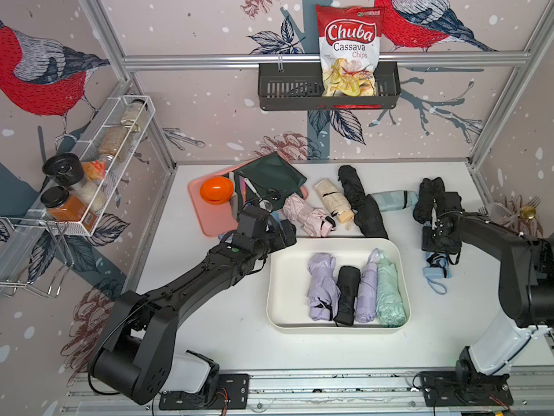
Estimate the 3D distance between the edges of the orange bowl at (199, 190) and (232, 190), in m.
0.108
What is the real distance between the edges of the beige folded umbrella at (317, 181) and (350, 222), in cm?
18.3
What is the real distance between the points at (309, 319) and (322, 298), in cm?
7.5
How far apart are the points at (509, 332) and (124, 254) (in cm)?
102.0
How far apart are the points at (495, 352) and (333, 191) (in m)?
0.636
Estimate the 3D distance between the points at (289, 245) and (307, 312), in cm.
20.2
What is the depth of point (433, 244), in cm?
88.8
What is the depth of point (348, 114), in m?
1.151
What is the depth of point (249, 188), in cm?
114.0
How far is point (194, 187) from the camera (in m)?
1.149
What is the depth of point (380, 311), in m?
0.810
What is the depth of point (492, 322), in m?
0.594
